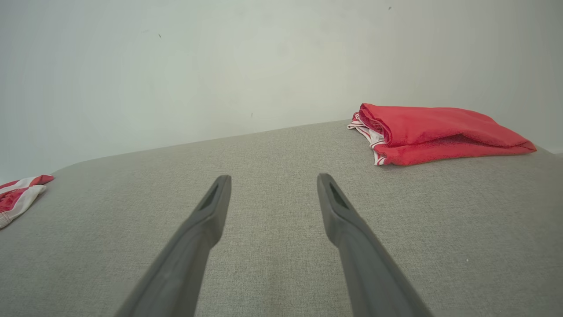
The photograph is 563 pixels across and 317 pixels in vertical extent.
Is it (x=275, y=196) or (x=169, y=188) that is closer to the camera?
(x=275, y=196)

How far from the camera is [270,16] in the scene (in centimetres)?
50.6

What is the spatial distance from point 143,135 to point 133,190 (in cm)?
42.8

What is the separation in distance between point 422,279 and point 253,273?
14.5 cm

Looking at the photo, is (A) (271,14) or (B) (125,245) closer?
(B) (125,245)

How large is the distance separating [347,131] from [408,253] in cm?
25.8

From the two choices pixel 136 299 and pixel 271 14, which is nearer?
pixel 136 299

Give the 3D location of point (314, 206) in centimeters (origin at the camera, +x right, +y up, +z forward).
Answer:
(3.8, -3.7, 24.9)

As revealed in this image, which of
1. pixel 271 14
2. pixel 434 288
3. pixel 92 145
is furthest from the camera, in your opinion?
pixel 92 145

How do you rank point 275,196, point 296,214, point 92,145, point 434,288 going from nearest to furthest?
point 434,288 < point 296,214 < point 275,196 < point 92,145

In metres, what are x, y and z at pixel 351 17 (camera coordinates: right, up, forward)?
(0.166, 0.370, 0.497)

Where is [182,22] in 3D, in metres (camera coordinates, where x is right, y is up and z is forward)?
(-0.248, 0.379, 0.523)

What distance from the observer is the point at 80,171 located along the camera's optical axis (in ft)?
1.60

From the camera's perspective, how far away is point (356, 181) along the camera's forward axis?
10.73 inches

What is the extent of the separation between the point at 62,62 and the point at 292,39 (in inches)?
26.14

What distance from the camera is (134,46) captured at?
556 mm

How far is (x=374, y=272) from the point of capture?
63mm

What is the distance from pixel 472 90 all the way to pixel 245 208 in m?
0.68

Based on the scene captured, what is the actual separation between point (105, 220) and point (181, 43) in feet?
1.56

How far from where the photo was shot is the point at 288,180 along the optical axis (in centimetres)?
29.6

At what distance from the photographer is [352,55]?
1.760 ft

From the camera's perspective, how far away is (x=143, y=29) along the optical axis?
535 mm

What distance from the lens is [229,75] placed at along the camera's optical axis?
57.9 cm
